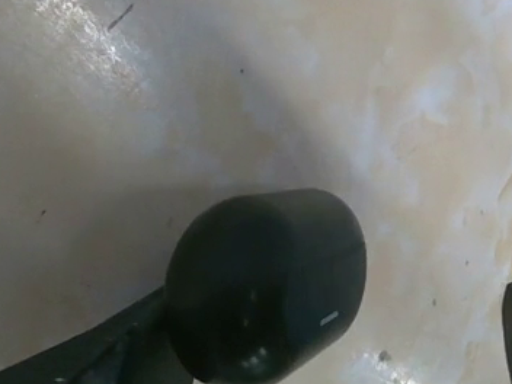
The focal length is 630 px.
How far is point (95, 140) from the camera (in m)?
0.13
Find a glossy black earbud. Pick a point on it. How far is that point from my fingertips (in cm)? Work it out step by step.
Where the fingertips would meet: at (346, 298), depth ≈ 14.9 cm
Glossy black earbud: at (265, 281), depth ≈ 12.4 cm
Forward = object depth − fingertip depth = 12.4 − 14.9 = -2.5 cm
Right of the fingertips ≈ -1.6 cm
Down from the fingertips ≈ -0.7 cm
Total distance = √(forward² + right² + down²) = √((-2.5)² + (-1.6)² + (-0.7)²) = 3.0 cm
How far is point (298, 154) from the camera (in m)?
0.17
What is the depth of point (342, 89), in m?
0.17
